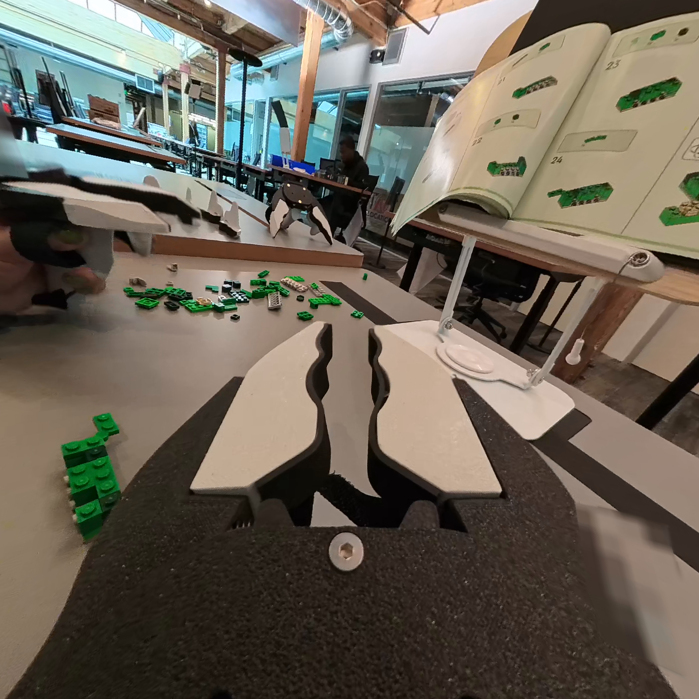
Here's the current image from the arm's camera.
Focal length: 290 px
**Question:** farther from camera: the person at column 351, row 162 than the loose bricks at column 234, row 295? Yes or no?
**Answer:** yes

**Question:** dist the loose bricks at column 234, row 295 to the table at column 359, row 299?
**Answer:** Around 0.209 metres.

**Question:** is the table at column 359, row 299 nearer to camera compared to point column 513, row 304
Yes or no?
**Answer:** yes

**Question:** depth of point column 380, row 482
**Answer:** Estimated at 0.073 metres.

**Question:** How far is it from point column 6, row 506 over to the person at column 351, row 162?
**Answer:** approx 4.078 metres

